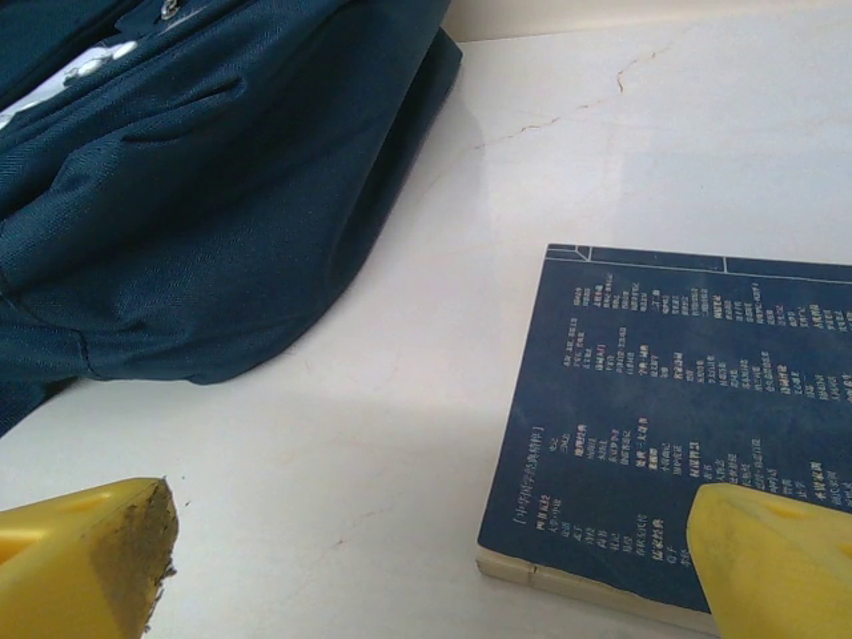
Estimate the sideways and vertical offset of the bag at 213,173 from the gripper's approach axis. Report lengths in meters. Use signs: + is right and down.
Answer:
(-0.073, -0.037)
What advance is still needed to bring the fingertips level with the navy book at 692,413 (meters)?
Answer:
0.059
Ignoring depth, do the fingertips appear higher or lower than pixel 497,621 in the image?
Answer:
higher
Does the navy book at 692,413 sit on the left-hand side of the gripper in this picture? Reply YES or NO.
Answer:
NO
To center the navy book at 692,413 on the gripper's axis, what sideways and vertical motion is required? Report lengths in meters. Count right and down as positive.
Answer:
(0.079, 0.023)
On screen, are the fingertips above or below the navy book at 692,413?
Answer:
below
